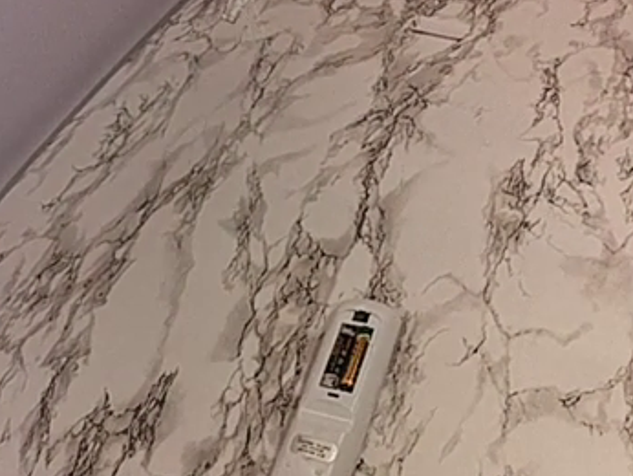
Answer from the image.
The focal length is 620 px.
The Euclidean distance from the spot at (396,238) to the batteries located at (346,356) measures 0.110 metres.
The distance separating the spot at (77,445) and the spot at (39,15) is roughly 0.486 metres.
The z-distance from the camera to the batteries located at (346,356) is 0.376 metres.
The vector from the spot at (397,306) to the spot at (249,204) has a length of 0.163 metres.
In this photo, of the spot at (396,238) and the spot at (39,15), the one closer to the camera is the spot at (396,238).
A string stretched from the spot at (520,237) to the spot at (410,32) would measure 0.289 metres.
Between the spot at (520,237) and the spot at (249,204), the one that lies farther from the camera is the spot at (249,204).
